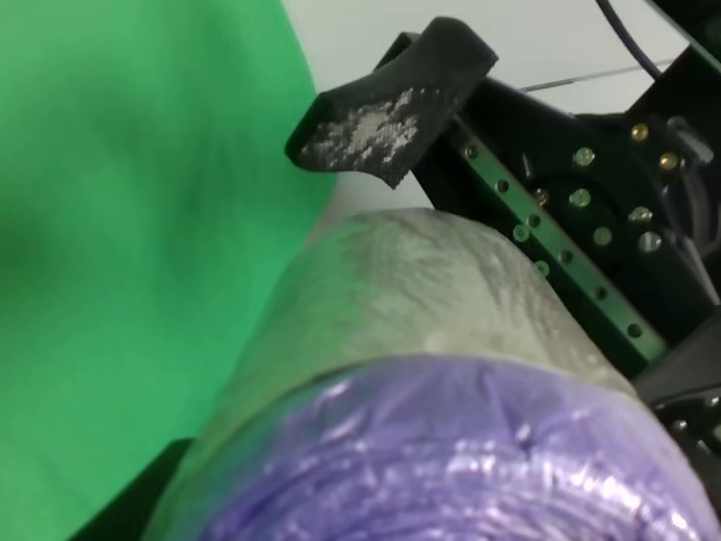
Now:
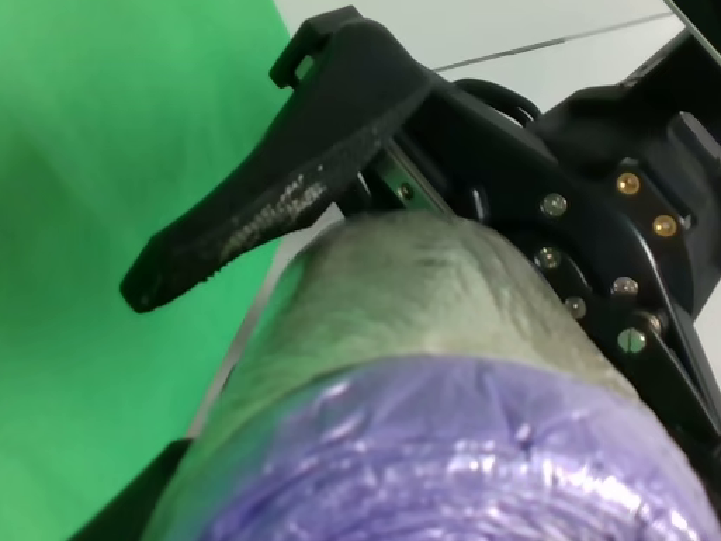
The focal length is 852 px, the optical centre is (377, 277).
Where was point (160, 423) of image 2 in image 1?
[168, 433]
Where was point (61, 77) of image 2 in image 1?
[92, 94]
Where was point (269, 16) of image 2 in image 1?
[289, 44]
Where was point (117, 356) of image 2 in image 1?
[131, 364]
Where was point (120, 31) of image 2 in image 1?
[149, 53]
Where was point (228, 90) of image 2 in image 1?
[248, 114]
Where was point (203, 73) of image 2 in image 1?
[225, 96]
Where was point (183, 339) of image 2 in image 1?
[194, 352]
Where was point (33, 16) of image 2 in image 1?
[69, 34]
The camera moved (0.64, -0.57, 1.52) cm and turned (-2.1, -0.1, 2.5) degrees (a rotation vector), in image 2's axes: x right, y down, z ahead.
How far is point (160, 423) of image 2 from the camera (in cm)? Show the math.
Match in image 1: (168, 433)
Lens distortion: small
With the camera's turn undone = (168, 433) rotated by (2.1, 0.1, -2.5) degrees = (177, 410)
Shift in x = 177 - 160 = 17 px
Pixels from centre = 177 - 377 = -200 px
Depth = (focal length × move right - pixels from centre × move ahead) / shift = (852 × 0.64 - (-200) × 1.52) / 17 = (545.28 - (-304)) / 17 = 849.28 / 17 = 50.0 cm
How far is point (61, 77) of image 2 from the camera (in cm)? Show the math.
Match in image 1: (92, 94)
Lens distortion: small
With the camera's turn undone = (92, 94) rotated by (2.1, 0.1, -2.5) degrees = (83, 74)
Shift in x = 83 - 61 = 22 px
Pixels from centre = 83 - 377 = -294 px
Depth = (focal length × move right - pixels from centre × move ahead) / shift = (852 × 0.64 - (-294) × 1.52) / 22 = (545.28 - (-446.88)) / 22 = 992.16 / 22 = 45.1 cm
